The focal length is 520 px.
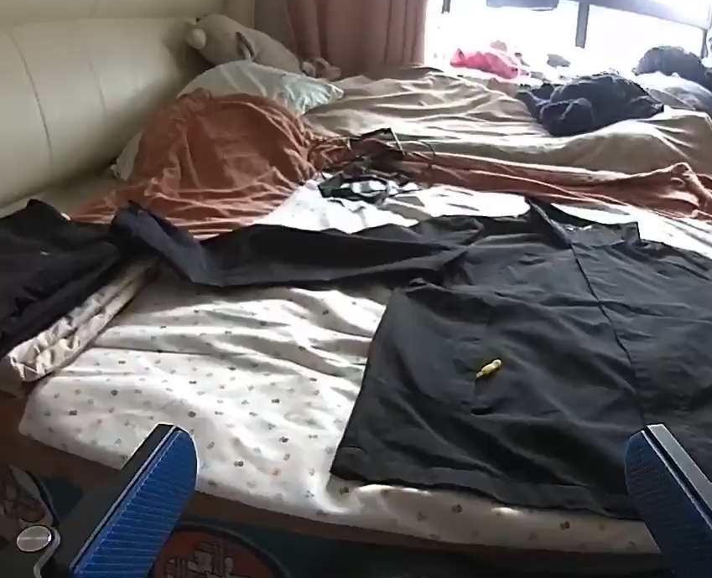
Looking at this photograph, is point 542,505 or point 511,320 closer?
point 542,505

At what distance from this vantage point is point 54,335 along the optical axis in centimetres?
48.7

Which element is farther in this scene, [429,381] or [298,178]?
[298,178]

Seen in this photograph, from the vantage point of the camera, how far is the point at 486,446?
396 mm

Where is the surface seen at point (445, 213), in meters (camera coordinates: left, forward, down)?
(-0.179, 1.010, -0.152)

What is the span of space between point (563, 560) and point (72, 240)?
2.207ft

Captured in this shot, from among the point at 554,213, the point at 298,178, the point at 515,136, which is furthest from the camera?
the point at 515,136

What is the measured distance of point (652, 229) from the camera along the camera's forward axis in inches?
38.26

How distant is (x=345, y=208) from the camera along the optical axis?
3.346ft

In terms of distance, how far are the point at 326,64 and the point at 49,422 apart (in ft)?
5.85

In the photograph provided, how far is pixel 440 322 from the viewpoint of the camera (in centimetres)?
57.8

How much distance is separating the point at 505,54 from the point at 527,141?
997mm

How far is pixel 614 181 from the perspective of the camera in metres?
1.18

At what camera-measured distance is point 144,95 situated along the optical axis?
130.9 cm

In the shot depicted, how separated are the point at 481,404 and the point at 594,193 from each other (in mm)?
903

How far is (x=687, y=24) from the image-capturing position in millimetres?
2302

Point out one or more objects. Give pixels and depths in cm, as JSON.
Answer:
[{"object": "large black long-sleeved jacket", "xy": [605, 358], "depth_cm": 50.2}, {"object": "dotted white sheet", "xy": [236, 367], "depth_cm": 52.3}, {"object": "orange blanket", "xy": [227, 157], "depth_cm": 116.3}, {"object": "folded black garment", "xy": [1, 283], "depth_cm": 44.7}]

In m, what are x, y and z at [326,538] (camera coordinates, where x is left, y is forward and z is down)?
(0.027, 0.385, 0.203)
